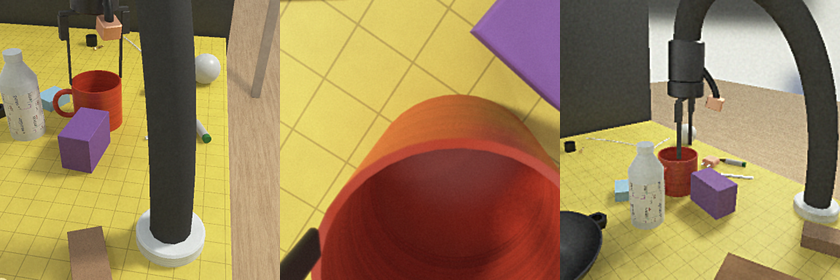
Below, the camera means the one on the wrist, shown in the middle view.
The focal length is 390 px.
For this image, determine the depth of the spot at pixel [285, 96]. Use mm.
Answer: about 203 millimeters
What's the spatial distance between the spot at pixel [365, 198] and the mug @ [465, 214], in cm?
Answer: about 5.4 centimeters
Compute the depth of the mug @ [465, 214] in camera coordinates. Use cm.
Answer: about 20.6 centimeters
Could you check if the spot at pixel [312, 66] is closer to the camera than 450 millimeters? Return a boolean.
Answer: true
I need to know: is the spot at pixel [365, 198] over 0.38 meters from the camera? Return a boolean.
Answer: false
